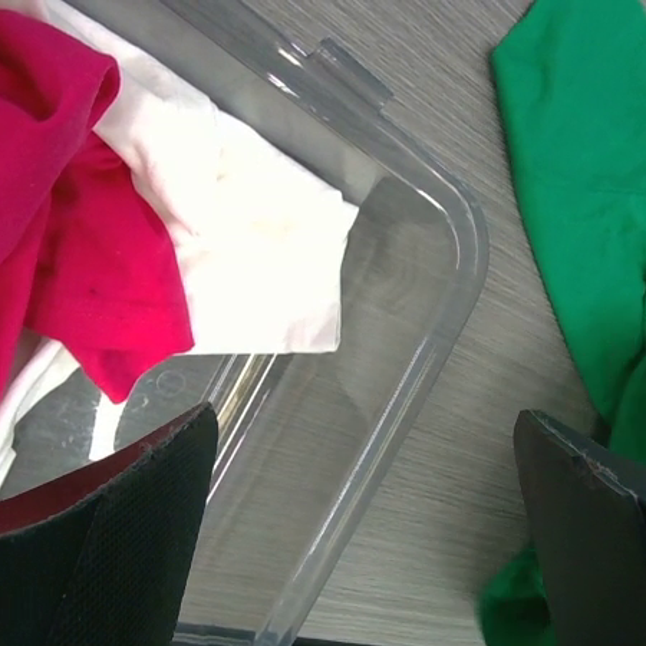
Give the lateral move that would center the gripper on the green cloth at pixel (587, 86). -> 143 millimetres to the right, approximately.
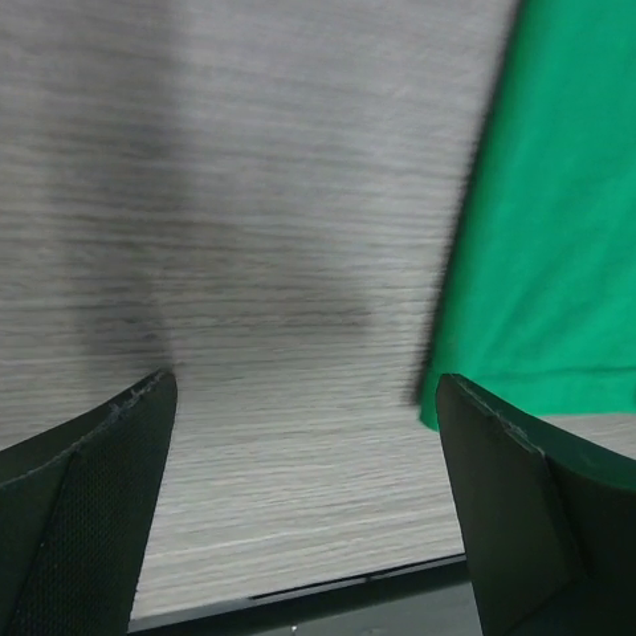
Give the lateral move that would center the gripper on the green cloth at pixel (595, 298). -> 109 millimetres to the right, approximately.
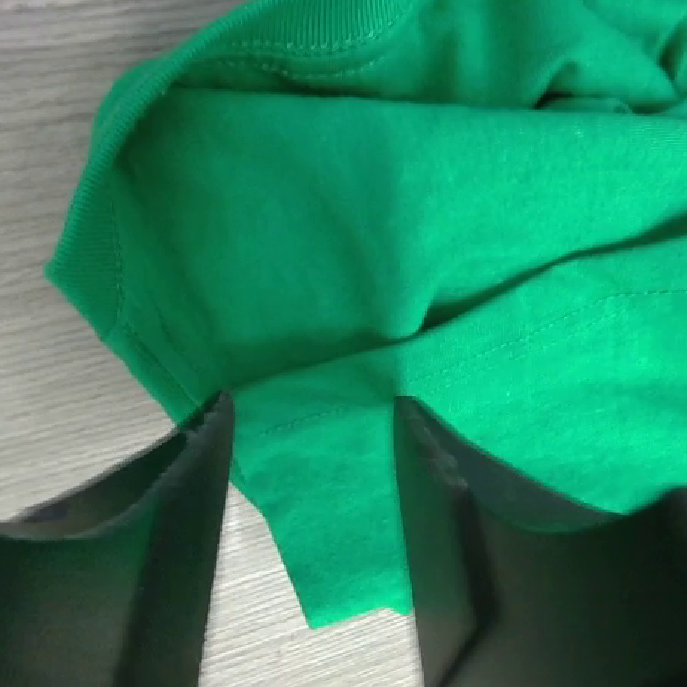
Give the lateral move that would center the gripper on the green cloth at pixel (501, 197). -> 40 millimetres to the right, approximately.
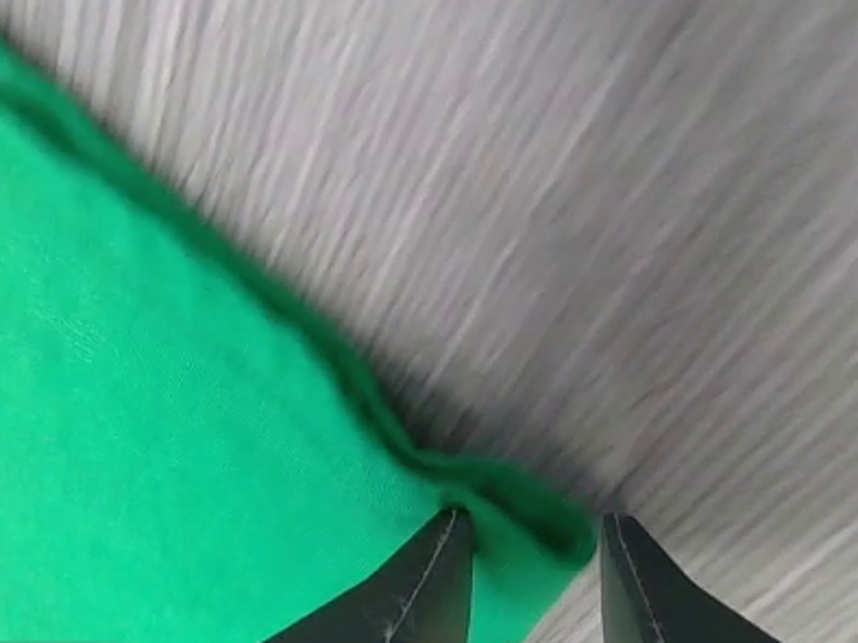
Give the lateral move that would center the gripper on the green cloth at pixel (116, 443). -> 95 millimetres to the left, approximately.
